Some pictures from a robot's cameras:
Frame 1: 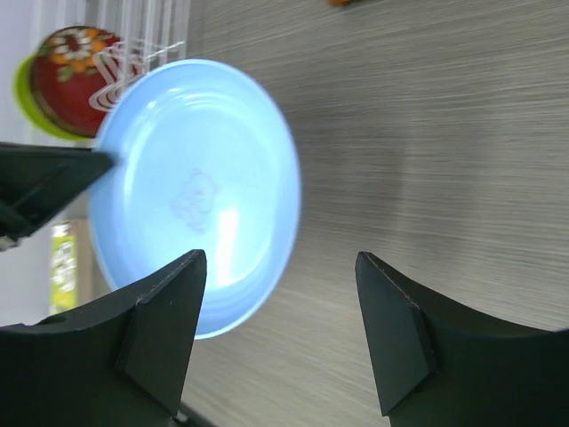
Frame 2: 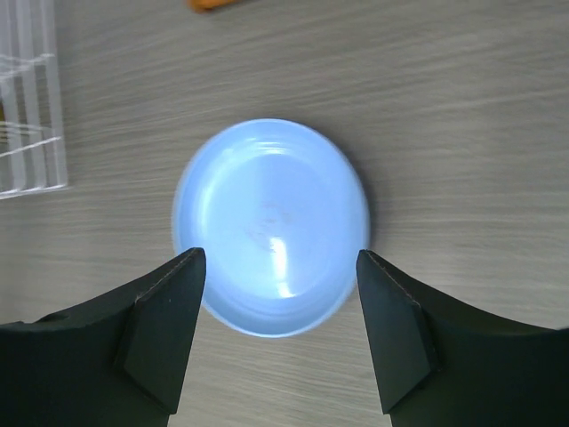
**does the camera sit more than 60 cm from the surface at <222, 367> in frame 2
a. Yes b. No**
b

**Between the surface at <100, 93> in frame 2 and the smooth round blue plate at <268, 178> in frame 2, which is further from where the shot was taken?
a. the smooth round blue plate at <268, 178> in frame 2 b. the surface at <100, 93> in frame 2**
b

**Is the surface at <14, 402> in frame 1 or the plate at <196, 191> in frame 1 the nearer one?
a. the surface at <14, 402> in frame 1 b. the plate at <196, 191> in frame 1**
a

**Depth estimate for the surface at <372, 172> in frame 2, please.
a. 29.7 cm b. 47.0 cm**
a

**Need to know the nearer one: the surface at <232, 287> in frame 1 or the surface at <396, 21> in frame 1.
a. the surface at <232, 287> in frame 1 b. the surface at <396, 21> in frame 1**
a

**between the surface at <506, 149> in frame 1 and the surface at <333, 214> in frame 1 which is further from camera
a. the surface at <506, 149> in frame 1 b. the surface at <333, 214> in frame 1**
b

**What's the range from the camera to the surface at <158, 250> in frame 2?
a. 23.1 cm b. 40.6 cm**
b

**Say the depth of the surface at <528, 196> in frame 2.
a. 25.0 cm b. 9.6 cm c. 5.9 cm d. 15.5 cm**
a

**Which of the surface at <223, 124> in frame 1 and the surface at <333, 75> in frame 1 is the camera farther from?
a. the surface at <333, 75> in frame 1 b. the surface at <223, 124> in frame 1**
a

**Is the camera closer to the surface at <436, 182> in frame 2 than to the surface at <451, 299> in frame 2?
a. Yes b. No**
b

